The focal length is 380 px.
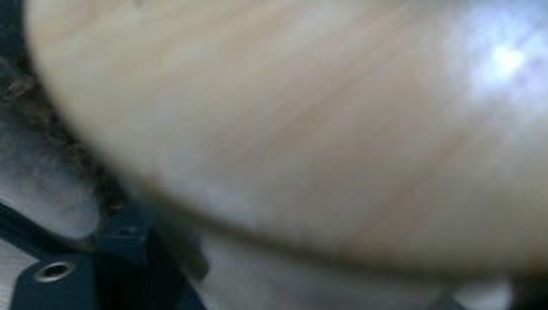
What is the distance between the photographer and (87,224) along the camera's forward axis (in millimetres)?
160

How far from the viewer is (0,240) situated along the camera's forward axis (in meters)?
0.199

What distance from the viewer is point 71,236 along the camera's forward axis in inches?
6.68

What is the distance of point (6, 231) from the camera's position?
194 mm

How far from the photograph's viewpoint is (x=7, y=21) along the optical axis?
270 mm

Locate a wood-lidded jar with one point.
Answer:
(345, 112)

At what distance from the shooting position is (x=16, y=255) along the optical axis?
19.5cm

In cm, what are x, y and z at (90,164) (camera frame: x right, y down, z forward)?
(-6.5, 0.3, 13.7)

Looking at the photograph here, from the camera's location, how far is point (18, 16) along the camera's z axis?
27.3 cm

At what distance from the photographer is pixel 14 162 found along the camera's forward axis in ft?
0.422

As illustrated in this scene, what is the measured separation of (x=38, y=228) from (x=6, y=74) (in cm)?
9.4

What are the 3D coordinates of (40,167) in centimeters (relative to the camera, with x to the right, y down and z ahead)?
(-8.1, 0.5, 13.4)
